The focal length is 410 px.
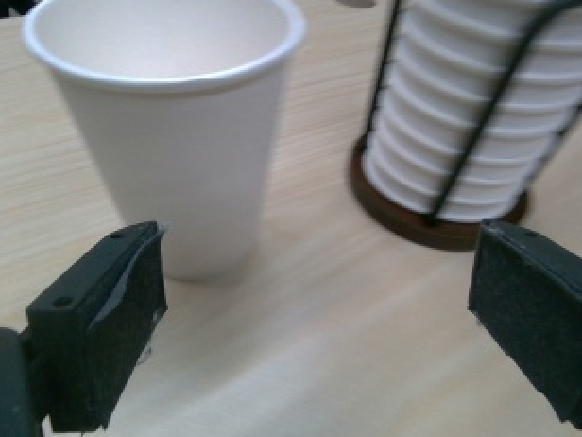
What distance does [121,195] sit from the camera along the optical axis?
6.06 inches

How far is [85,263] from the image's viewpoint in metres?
0.075

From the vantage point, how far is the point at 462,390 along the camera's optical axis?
169mm

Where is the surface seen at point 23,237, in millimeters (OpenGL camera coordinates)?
(-134, -9, -201)

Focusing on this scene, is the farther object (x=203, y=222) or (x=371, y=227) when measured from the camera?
(x=371, y=227)

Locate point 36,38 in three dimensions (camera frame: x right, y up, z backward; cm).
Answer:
(-7.8, 5.5, -12.3)

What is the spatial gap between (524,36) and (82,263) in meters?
0.153

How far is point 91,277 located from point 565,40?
0.565ft

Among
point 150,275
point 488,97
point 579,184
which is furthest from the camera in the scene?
point 579,184

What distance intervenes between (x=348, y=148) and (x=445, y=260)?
10.1 cm

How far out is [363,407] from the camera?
16.0cm

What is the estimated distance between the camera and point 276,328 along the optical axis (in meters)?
0.180

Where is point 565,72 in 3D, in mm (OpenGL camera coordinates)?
(107, 57, -162)

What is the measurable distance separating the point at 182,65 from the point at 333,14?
1.063 feet

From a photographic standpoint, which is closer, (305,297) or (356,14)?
(305,297)

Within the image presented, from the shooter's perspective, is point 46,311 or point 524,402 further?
point 524,402

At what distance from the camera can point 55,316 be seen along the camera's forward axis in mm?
61

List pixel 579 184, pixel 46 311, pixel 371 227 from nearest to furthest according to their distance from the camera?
pixel 46 311 → pixel 371 227 → pixel 579 184

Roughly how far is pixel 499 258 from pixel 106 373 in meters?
0.080

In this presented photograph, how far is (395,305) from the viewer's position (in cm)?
19.4

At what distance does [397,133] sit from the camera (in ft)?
0.669

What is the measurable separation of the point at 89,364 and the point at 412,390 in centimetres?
13.9

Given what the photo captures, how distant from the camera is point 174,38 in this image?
0.172 metres
